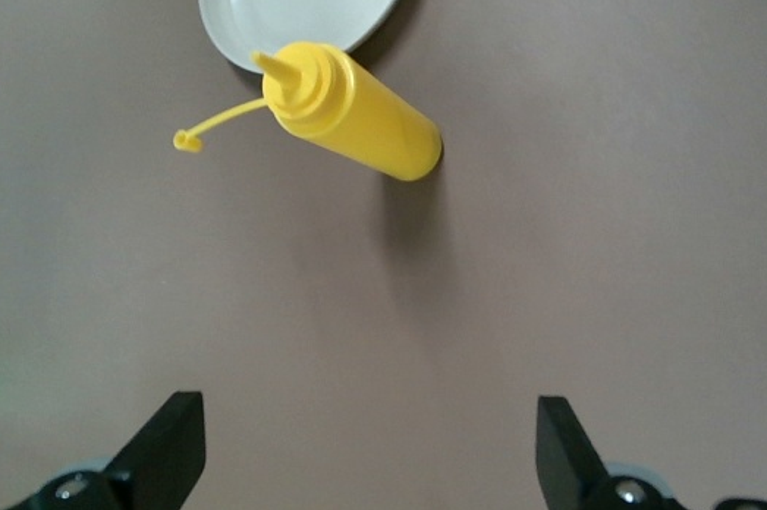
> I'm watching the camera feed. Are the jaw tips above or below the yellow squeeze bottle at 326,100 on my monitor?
below
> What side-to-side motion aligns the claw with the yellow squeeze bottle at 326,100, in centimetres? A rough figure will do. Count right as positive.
-3
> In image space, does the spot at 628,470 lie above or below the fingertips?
below
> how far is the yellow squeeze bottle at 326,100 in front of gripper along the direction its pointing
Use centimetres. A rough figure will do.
11
